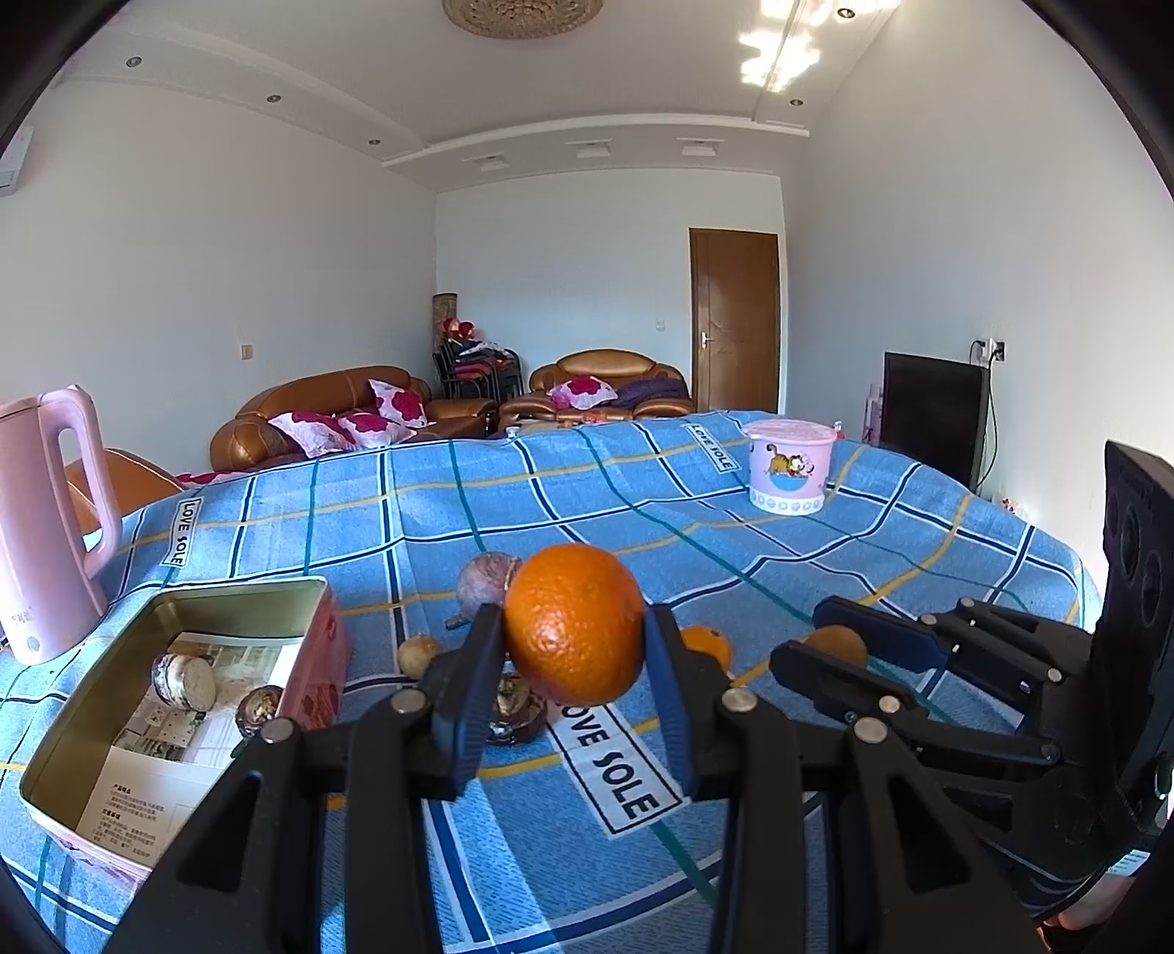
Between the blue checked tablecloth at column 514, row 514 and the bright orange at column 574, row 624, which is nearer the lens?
bright orange
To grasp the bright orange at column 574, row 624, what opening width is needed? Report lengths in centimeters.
3.6
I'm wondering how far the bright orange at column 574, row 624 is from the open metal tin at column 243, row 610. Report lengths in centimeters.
25.0
